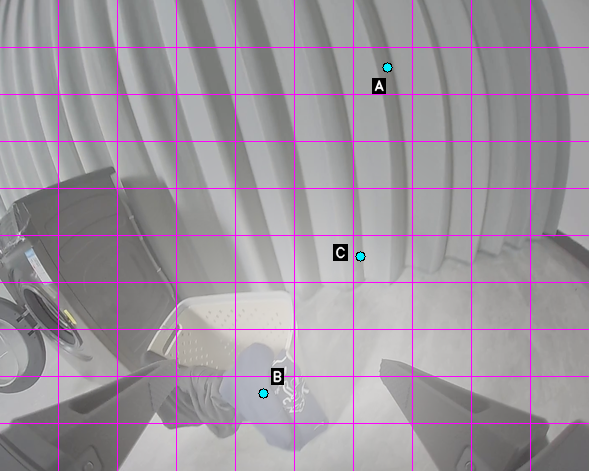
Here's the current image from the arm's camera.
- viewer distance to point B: 13.1 in
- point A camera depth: 25.7 in
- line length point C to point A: 30.7 in
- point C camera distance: 38.8 in
